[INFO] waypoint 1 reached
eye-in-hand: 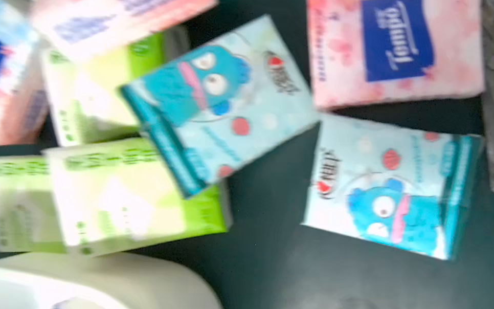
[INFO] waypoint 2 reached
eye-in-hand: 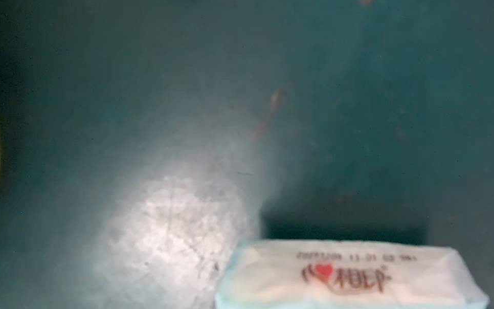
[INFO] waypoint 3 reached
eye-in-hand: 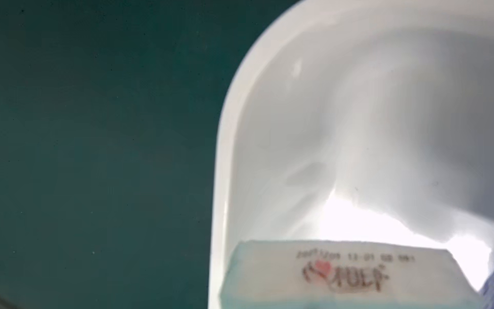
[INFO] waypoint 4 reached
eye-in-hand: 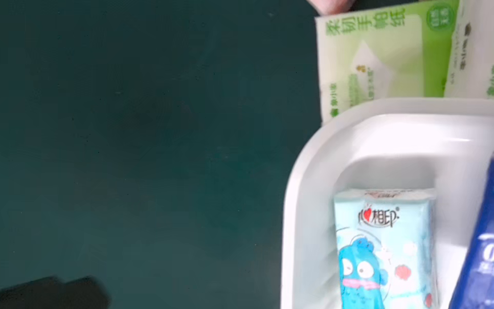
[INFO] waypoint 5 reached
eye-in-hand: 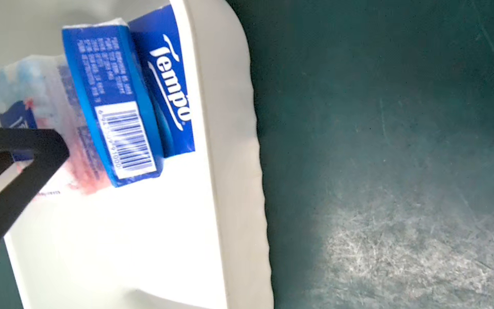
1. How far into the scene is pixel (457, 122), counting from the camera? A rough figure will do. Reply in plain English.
Along the camera's viewing axis, pixel (457, 122) is 159mm out.
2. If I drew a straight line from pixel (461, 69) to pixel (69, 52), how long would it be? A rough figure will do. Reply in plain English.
The segment joining pixel (461, 69) and pixel (69, 52) has a length of 193mm.
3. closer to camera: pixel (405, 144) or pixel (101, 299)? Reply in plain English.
Between pixel (405, 144) and pixel (101, 299), the one more in the foreground is pixel (405, 144).
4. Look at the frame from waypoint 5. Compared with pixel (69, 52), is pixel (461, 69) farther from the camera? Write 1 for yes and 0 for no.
0
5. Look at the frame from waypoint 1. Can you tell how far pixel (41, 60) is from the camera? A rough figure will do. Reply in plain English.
Pixel (41, 60) is at a depth of 236mm.
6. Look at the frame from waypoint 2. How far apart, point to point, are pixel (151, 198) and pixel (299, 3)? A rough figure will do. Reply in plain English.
The segment joining pixel (151, 198) and pixel (299, 3) has a length of 59mm.
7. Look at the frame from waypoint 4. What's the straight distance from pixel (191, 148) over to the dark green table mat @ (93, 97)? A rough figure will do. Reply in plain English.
The segment joining pixel (191, 148) and the dark green table mat @ (93, 97) has a length of 96mm.
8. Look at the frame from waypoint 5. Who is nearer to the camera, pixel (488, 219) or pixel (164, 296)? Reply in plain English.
Weighing pixel (488, 219) against pixel (164, 296) for camera distance, the nearer is pixel (488, 219).
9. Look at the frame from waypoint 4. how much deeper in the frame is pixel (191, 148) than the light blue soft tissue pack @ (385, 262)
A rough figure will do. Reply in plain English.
The range offset of pixel (191, 148) beyond the light blue soft tissue pack @ (385, 262) is 104mm.
